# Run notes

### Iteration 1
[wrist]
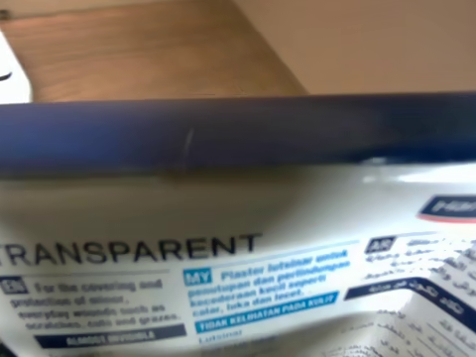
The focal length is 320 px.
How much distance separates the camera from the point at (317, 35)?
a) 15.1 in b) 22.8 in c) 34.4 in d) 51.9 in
c

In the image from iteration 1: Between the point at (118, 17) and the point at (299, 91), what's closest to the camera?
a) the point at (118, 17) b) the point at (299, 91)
a

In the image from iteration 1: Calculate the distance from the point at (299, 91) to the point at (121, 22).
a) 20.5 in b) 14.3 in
a


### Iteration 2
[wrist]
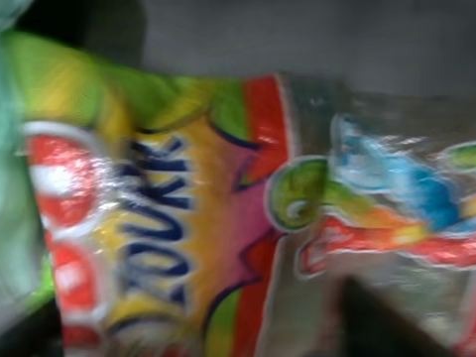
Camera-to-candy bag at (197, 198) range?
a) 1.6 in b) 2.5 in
b

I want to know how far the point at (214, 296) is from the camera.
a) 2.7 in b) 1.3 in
a


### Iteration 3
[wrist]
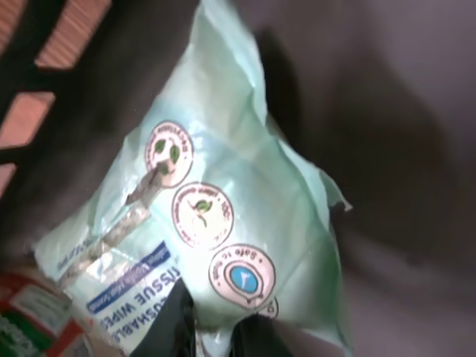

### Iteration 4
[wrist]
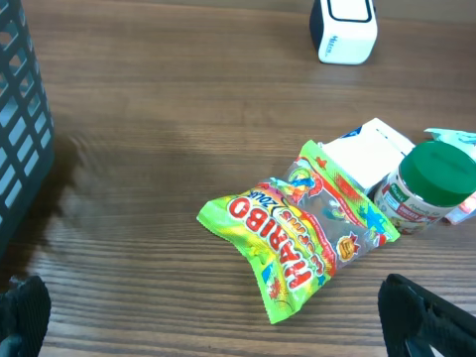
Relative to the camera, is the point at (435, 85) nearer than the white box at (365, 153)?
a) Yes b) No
b

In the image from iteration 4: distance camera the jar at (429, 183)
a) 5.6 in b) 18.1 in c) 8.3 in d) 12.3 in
d

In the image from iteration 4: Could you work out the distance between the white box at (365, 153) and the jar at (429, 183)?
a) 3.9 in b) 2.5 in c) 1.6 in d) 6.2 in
a


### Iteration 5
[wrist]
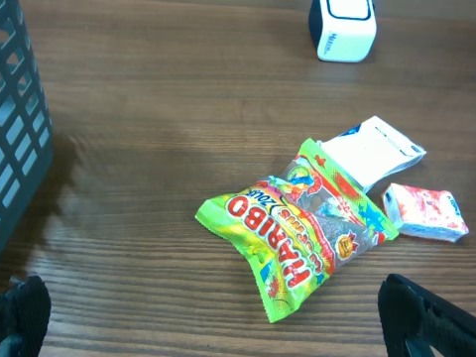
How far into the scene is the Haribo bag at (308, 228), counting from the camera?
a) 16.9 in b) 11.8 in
b

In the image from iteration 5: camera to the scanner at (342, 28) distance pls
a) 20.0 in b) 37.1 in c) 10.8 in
a

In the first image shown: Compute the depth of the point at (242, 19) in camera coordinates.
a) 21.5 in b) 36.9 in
b

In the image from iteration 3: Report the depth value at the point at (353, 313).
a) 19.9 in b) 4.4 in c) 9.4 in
b

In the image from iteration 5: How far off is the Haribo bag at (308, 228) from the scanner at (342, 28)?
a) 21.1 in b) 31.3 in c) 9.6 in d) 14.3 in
d

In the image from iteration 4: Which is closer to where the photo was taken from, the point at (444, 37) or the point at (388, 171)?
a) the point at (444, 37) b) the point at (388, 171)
b

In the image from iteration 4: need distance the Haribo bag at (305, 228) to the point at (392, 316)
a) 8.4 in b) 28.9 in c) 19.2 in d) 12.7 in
a

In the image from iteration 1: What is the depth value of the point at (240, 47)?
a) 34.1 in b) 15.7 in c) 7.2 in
a

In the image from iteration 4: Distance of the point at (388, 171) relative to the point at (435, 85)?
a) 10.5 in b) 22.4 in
a

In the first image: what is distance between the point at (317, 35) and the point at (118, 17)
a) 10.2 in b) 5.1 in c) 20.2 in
c

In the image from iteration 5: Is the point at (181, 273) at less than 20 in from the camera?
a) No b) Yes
b

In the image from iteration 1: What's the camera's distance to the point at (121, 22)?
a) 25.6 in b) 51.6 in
a

